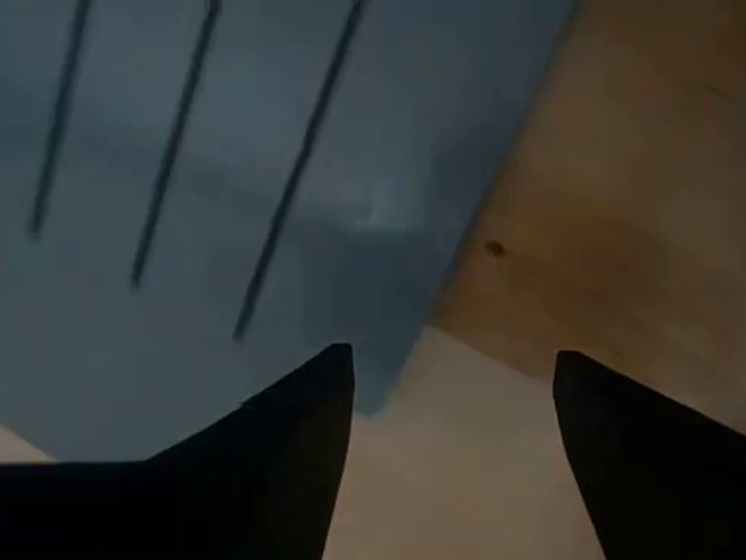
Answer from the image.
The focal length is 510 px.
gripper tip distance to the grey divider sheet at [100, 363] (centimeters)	10.5
